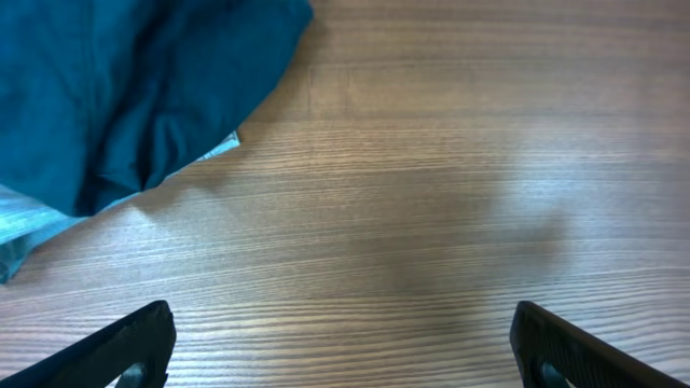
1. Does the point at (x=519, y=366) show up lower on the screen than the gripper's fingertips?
yes
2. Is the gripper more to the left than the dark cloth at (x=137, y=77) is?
no
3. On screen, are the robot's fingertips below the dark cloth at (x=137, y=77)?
yes
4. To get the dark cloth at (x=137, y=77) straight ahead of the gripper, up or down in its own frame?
up
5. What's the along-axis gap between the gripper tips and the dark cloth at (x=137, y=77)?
16.3 centimeters
